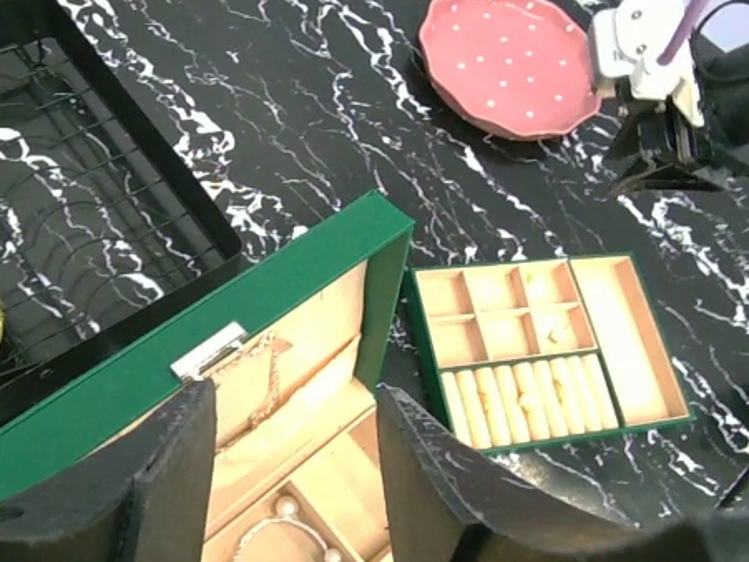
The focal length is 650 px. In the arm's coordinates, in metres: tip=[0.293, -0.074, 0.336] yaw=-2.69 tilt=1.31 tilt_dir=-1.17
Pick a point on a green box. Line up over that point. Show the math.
Green box: at (108, 398)
Spot straight below the gripper: (219, 546)
Gap right in the picture ≈ -0.057 m
Gap up in the picture ≈ 0.031 m
Picture right, in the arm's axes = (cos(yaw), sin(yaw)) = (cos(-2.69), sin(-2.69)) = (-0.900, -0.436)
Picture up, in the arm's axes = (-sin(yaw), cos(yaw)) = (0.436, -0.900)
Move = gap right × picture right + gap up × picture up = -0.057 × (-0.900, -0.436) + 0.031 × (0.436, -0.900) = (0.065, -0.003) m
Target = tip + move = (0.293, -0.074) + (0.065, -0.003) = (0.358, -0.077) m
Distance to move = √(0.065² + (-0.003)²) = 0.065 m
Lined up before moving (within 0.02 m)? 0.065 ≥ 0.02, so no
